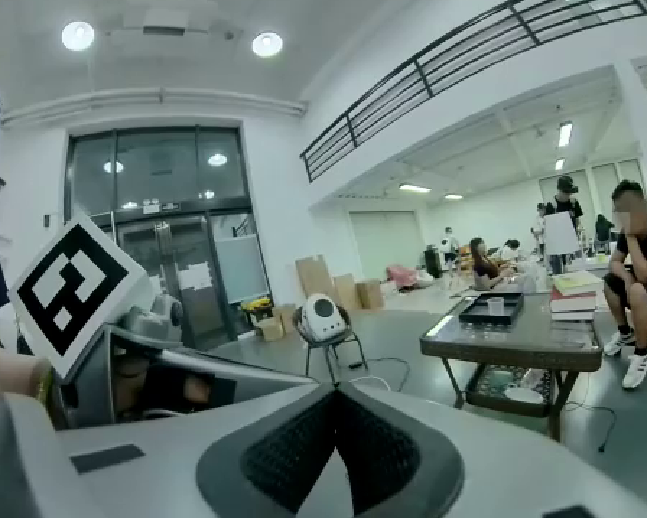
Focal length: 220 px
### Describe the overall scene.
This is a wide-angle view of a large, white-walled indoor workspace with a railed upper level and tall dark-framed glass doors. A black and white square marker and grey equipment are in the foreground, with a chair holding a rounded white object and a table with books and a dark tray beyond them. Several people are sitting or standing on the right side of the room.

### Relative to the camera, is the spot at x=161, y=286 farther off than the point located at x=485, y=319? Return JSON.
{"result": true}

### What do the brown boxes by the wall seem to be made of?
Cardboard

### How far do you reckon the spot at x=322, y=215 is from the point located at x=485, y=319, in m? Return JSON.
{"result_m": 4.52}

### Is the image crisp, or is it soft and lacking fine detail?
Soft, lacking fine detail

